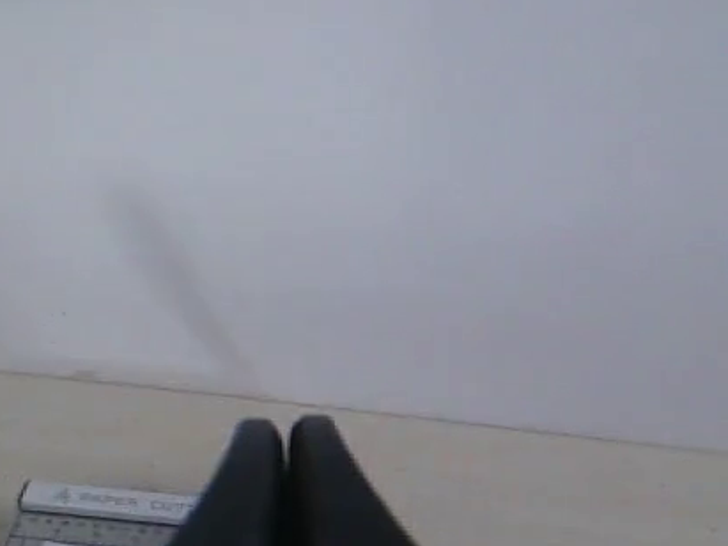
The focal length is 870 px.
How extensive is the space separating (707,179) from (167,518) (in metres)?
0.39

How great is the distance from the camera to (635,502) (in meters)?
0.65

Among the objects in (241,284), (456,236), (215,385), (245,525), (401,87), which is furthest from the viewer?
(215,385)

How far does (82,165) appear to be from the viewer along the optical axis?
22.33 inches

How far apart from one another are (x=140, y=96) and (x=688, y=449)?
0.48m

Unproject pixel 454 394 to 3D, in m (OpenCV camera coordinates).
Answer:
(0.068, 0.092, 0.677)

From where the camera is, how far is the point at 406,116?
528 mm

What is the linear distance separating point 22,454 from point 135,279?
0.514 feet

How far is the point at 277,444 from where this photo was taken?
10.7 centimetres

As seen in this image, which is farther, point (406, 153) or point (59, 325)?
point (59, 325)

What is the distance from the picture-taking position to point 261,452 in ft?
0.34

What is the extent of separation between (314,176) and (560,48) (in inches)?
6.57

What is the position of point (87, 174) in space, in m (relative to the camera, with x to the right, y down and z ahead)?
(-0.185, -0.066, 0.571)

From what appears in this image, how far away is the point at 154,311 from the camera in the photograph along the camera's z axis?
646 millimetres

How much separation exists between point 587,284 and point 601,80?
0.495 ft

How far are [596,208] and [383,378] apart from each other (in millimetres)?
209

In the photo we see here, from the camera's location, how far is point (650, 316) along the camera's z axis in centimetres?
61.5

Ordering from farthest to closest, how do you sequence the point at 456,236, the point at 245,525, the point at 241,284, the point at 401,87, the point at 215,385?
the point at 215,385
the point at 241,284
the point at 456,236
the point at 401,87
the point at 245,525

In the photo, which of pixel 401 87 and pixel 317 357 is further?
pixel 317 357

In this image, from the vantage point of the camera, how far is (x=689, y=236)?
1.873 ft

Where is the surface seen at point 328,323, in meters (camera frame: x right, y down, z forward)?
(-0.026, 0.037, 0.640)

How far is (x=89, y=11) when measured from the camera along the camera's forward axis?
19.60 inches

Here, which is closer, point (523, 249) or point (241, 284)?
point (523, 249)
